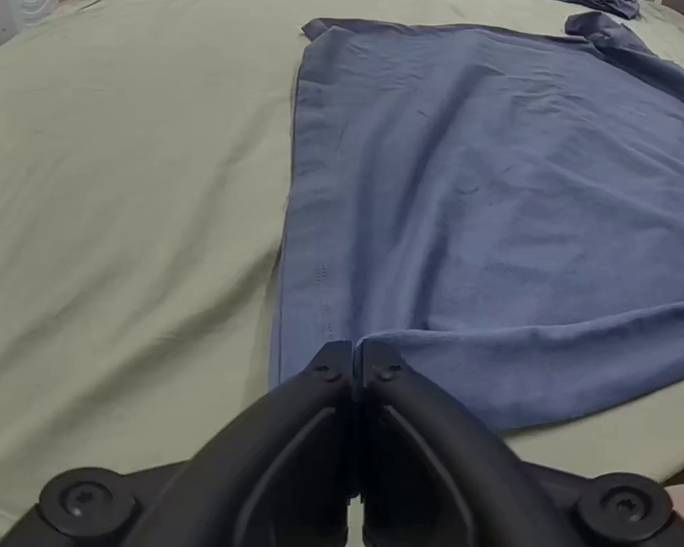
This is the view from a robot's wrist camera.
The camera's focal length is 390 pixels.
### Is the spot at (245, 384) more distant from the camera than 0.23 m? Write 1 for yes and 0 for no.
0

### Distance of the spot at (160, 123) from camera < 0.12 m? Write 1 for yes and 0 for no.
0

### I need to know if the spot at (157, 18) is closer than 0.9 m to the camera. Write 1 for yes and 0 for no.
1

